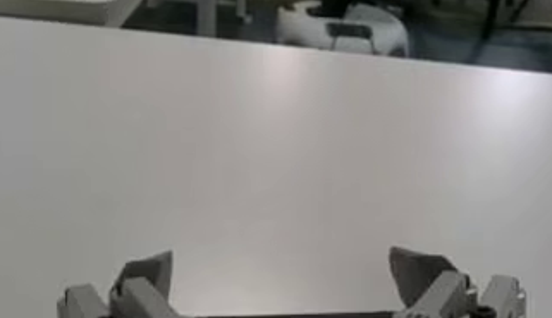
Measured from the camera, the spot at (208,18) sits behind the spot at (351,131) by 56.5 inches.
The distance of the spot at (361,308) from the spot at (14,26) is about 19.8 inches.
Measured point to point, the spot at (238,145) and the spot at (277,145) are 1.2 inches apart.
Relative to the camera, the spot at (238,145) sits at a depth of 17.5 inches.
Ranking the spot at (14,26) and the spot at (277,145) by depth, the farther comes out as the spot at (14,26).
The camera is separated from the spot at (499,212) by 15.5 inches.
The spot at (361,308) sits 12.1 inches from the camera.
